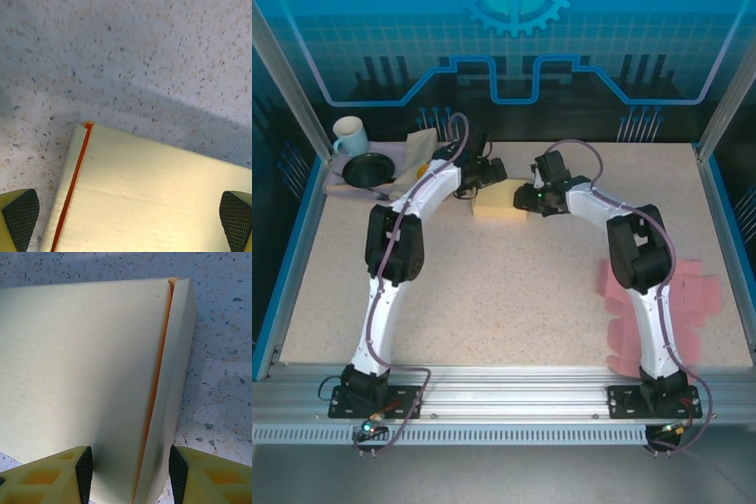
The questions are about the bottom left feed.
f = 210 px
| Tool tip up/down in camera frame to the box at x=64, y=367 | up |
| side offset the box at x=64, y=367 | left by 34 millimetres |
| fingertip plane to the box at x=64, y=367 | 29 millimetres |
